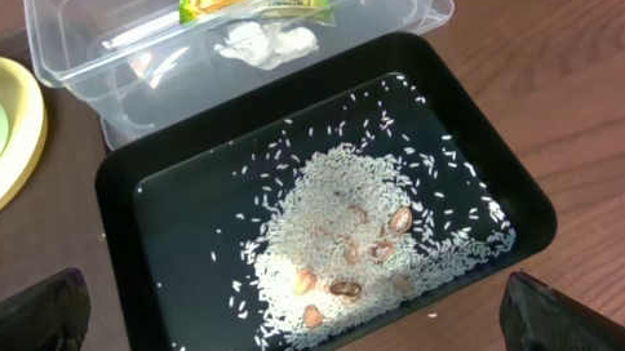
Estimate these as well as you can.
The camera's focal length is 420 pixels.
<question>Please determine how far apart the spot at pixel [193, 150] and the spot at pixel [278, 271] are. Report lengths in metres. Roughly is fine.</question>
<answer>0.12 m or so.</answer>
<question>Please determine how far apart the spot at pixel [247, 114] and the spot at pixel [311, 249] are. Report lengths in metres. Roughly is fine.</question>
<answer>0.12 m or so.</answer>
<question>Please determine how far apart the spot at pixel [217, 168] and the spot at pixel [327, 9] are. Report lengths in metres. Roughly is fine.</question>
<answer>0.15 m or so.</answer>
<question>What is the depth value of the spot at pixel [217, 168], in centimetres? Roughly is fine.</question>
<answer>Roughly 33 cm.</answer>
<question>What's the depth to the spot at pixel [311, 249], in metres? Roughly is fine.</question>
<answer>0.30 m from the camera.</answer>
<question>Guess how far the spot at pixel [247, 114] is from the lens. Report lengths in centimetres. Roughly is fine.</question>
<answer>It's about 33 cm away.</answer>
